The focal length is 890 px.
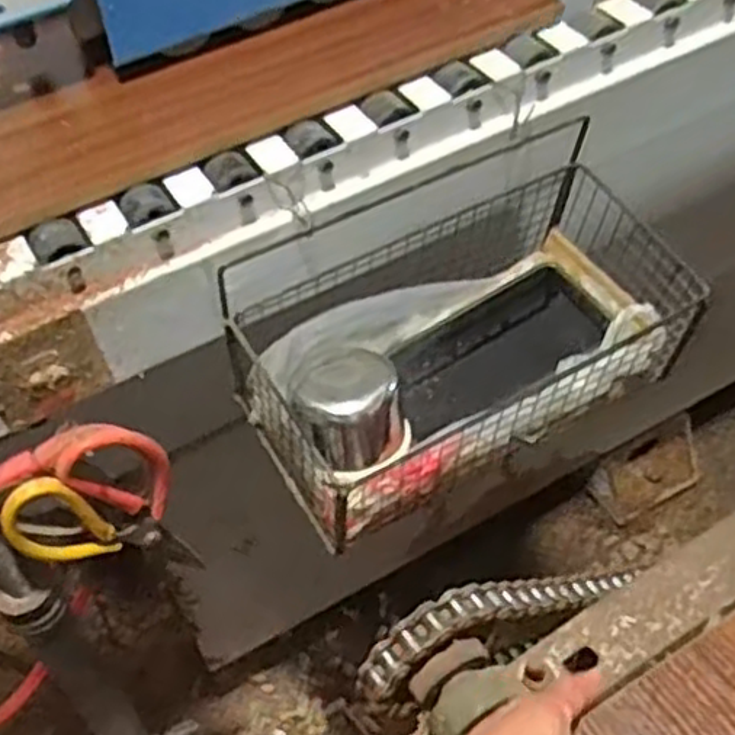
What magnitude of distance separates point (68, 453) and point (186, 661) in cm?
80.3

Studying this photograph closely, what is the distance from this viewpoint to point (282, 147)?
496 millimetres

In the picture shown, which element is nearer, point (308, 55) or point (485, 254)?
point (308, 55)

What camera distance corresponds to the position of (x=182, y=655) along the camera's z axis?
121.2cm

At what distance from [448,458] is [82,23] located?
326 millimetres

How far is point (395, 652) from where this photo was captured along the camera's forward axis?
0.555 metres

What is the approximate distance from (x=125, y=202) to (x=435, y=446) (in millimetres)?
217

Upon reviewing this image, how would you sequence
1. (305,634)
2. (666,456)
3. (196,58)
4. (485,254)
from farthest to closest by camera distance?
1. (666,456)
2. (305,634)
3. (485,254)
4. (196,58)

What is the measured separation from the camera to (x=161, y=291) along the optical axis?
0.488 metres

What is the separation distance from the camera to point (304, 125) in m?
0.504

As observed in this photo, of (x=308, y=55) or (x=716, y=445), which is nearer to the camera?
(x=308, y=55)

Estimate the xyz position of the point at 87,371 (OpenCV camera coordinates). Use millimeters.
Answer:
(-157, 2, 494)

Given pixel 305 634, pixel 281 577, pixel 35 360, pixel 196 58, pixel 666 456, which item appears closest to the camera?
pixel 35 360

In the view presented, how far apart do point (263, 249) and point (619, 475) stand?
0.946m

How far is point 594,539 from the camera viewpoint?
4.467 feet

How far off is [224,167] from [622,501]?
1004 millimetres

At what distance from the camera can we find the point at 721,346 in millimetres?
1258

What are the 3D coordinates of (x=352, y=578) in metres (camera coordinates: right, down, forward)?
(-0.019, 0.265, 1.111)

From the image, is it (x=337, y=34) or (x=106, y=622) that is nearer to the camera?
(x=337, y=34)

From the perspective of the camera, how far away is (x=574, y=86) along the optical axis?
1.871 feet

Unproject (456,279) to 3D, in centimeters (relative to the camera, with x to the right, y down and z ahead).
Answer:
(6.1, -6.1, 62.8)

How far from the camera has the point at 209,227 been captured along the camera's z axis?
19.09 inches

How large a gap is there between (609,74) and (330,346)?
244 mm
